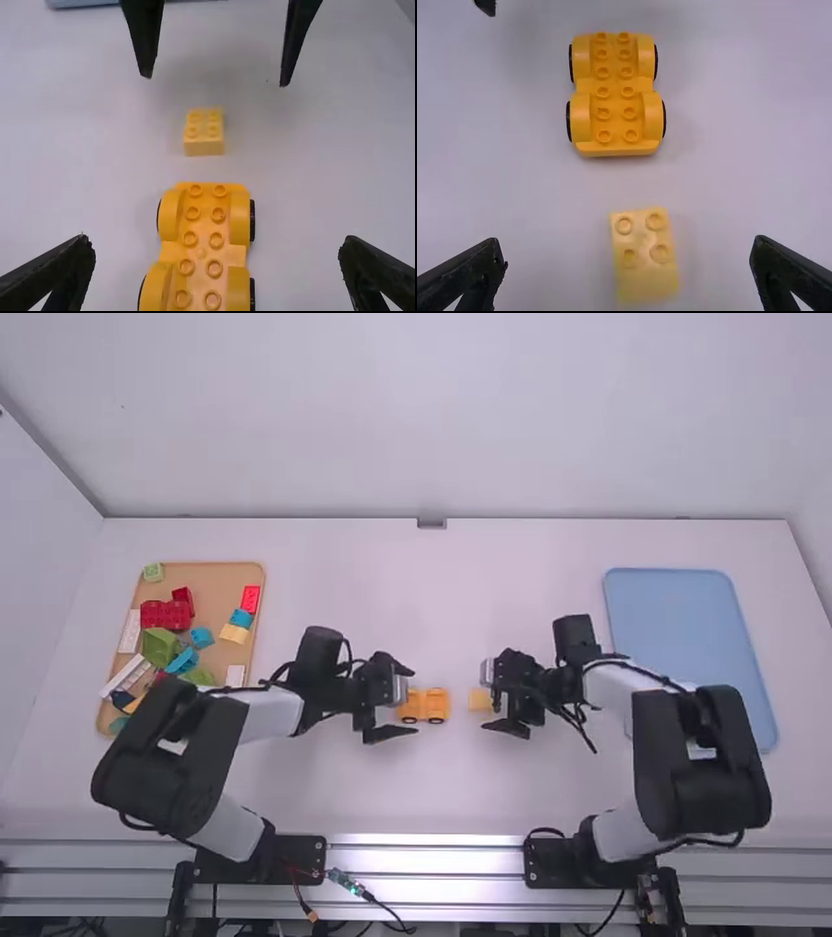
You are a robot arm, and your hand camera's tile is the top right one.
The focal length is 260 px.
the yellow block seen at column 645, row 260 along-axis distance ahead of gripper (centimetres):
2.4
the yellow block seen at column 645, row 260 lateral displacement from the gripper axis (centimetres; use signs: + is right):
+1.0
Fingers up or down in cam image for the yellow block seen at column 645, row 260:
down
